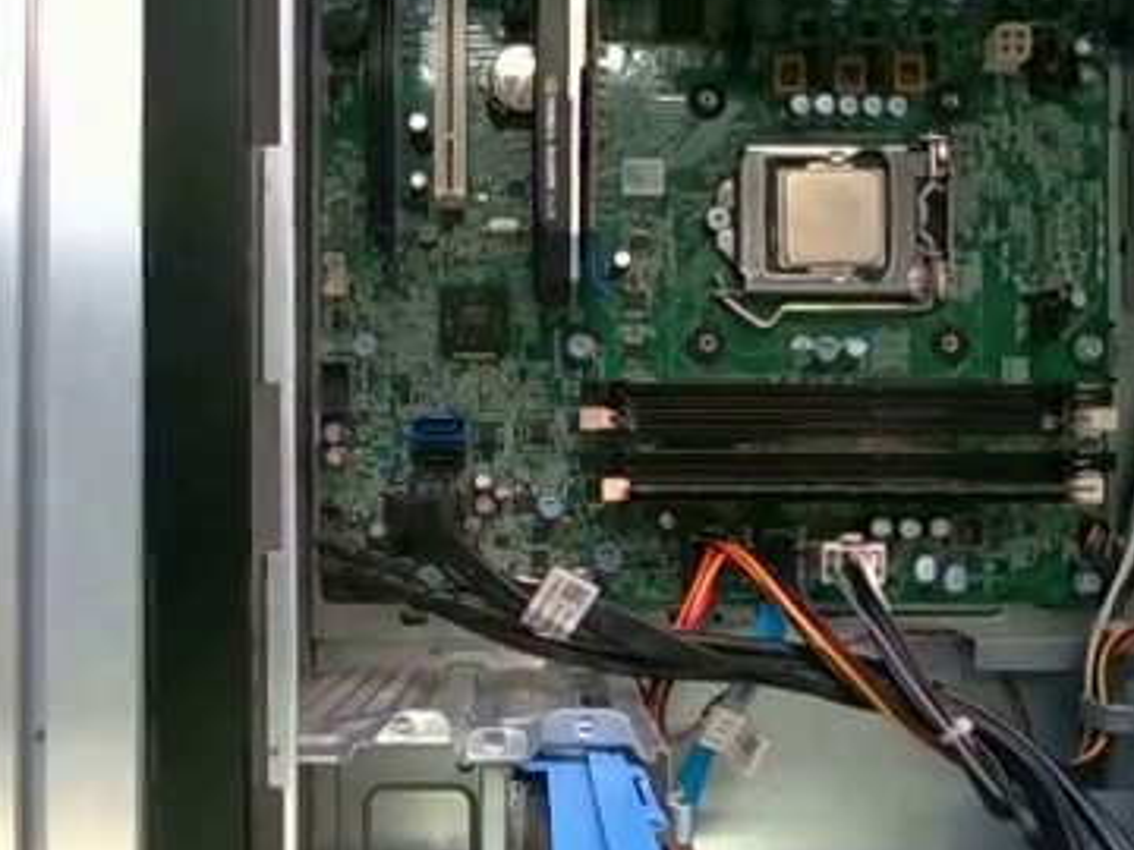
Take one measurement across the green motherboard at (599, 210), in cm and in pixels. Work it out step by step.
Real size ≈ 24.4 cm
Opposite edges: (319, 207), (1110, 217)
Size in the image = √((1110 − 319)² + (217 − 207)²) = 791 px
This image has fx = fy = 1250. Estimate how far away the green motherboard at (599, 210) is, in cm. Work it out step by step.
Distance = focal length × real size ÷ size in the image = 1250 × 24.4 ÷ 791 = 38.6 cm
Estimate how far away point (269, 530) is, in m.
0.232
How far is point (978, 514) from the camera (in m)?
0.383
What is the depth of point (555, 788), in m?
0.206
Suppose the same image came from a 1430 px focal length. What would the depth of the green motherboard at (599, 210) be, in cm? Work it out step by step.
Distance = focal length × real size ÷ size in the image = 1430 × 24.4 ÷ 791 = 44.1 cm
